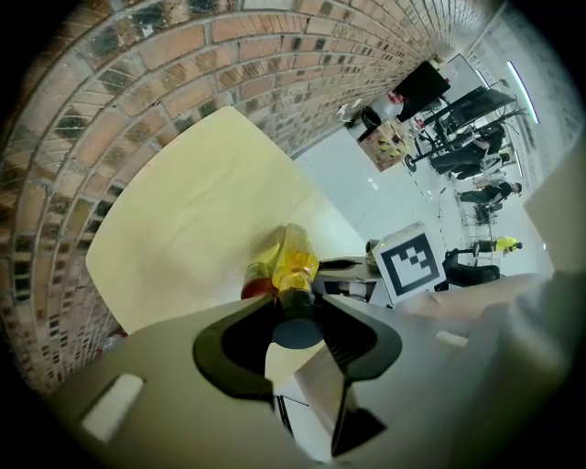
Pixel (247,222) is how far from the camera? roughly 10.5 in
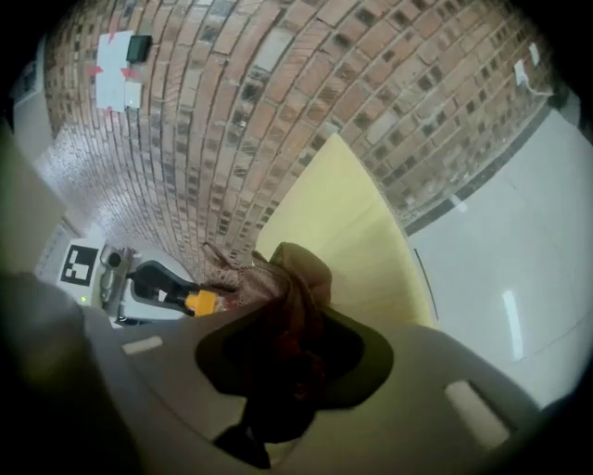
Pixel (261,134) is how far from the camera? roughly 14.6 in
